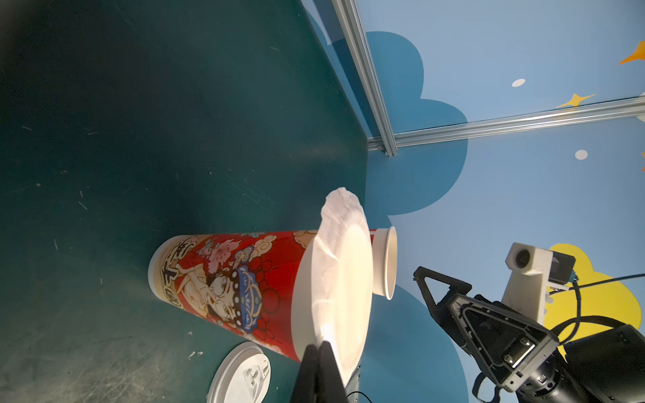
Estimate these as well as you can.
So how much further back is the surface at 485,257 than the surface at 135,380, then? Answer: 47.3 centimeters
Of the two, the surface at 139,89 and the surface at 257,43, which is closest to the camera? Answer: the surface at 139,89
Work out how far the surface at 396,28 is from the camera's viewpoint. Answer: 45.1 centimeters
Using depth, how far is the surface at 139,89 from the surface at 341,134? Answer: 45.2 centimeters
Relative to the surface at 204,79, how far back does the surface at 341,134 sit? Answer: 34.4 centimeters
